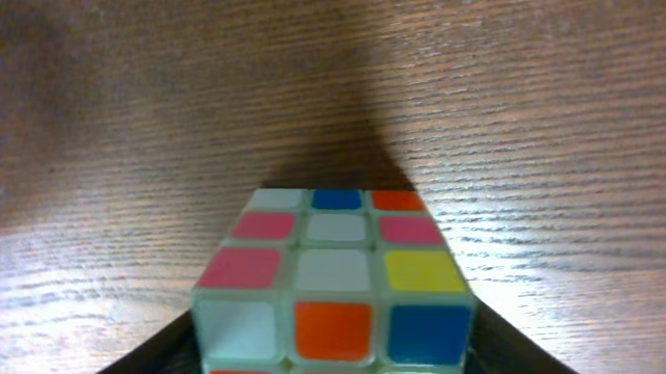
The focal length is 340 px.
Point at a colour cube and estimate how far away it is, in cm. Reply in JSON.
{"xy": [331, 294], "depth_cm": 6.6}
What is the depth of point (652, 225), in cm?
11.7
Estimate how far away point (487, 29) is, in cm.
9.8
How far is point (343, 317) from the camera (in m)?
0.067
